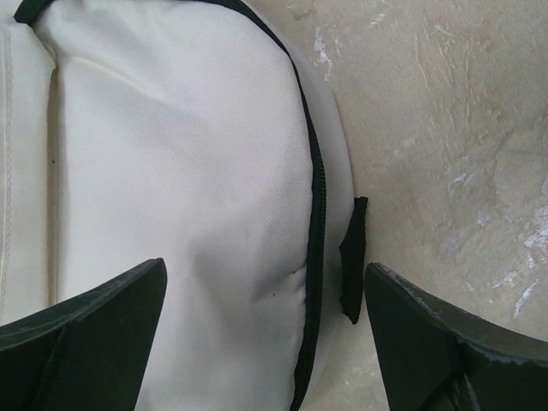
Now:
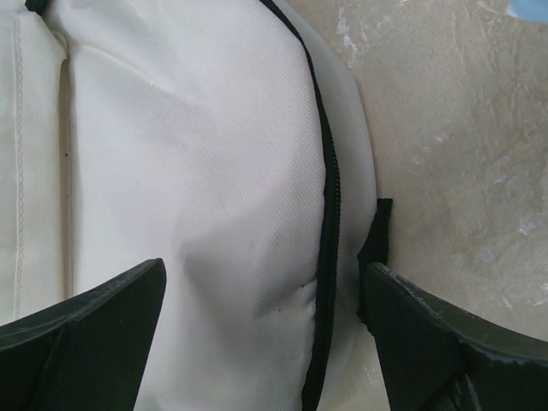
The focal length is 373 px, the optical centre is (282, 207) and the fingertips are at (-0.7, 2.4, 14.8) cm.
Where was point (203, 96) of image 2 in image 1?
[196, 104]
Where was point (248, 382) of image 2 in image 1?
[246, 365]
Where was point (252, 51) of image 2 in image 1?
[242, 63]
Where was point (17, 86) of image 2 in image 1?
[7, 94]
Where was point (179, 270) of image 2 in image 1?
[174, 263]
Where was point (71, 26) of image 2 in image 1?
[62, 38]
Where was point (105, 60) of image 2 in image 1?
[96, 71]
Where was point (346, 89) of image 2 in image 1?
[325, 99]
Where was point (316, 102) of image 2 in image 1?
[303, 108]
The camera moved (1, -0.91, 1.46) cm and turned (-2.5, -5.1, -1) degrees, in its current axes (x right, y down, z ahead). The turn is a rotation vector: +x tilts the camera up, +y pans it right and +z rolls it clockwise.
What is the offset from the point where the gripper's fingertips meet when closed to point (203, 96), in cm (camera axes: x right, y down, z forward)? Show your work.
In image 1: (196, 104)
Lens distortion: small
Corrected for the turn = (196, 104) rotated by (2.5, 5.1, 1) degrees = (231, 87)
Disparity in x = 231 - 203 = 28 px
Pixels from centre = 231 - 282 = -51 px
Depth = (focal length * move right - pixels from centre * move ahead) / disparity = (373 * 1 - (-51) * 1.46) / 28 = (373 - (-74.46)) / 28 = 447.46 / 28 = 16.0 cm
Right of the camera = (x - centre x) * depth / focal length = (203 - 282) * 16.0 / 373 = -3.4 cm
Down from the camera = (y - centre y) * depth / focal length = (96 - 207) * 16.0 / 373 = -4.8 cm
Offset = (right, down, depth) - fingertips = (-3.4, -4.8, 16.0) - (-0.7, 2.4, 14.8) = (-2.7, -7.2, 1.2) cm
Would the fingertips close on that exact spot? no
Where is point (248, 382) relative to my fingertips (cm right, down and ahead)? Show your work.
In image 1: (246, 365)
Lens distortion: small
Corrected for the turn = (246, 365) rotated by (2.5, 5.1, 1) degrees = (277, 345)
Disparity in y = 345 - 382 = -37 px
Pixels from centre = 345 - 207 = 138 px
Depth = (focal length * move down - pixels from centre * move ahead) / disparity = (373 * (-0.91) - 138 * 1.46) / (-37) = (-339.43 - 201.48) / (-37) = -540.91 / (-37) = 14.6 cm
Right of the camera = (x - centre x) * depth / focal length = (248 - 282) * 14.6 / 373 = -1.3 cm
Down from the camera = (y - centre y) * depth / focal length = (382 - 207) * 14.6 / 373 = 6.8 cm
Offset = (right, down, depth) - fingertips = (-1.3, 6.8, 14.6) - (-0.7, 2.4, 14.8) = (-0.6, 4.4, -0.2) cm
Would the fingertips close on that exact spot? no
